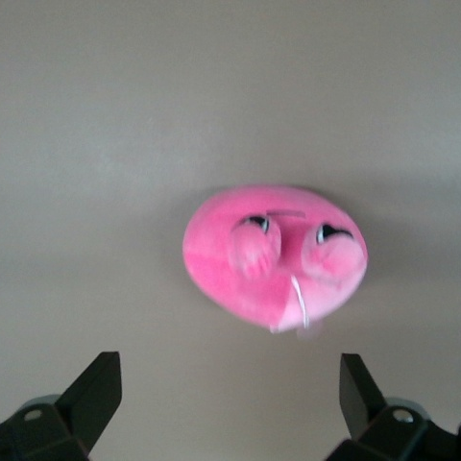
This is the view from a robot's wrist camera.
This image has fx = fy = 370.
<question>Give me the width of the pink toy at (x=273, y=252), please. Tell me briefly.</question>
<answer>The width of the pink toy at (x=273, y=252) is 169 millimeters.</answer>
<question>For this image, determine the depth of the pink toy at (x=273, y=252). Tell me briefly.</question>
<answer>In this image, the depth of the pink toy at (x=273, y=252) is roughly 283 millimeters.</answer>
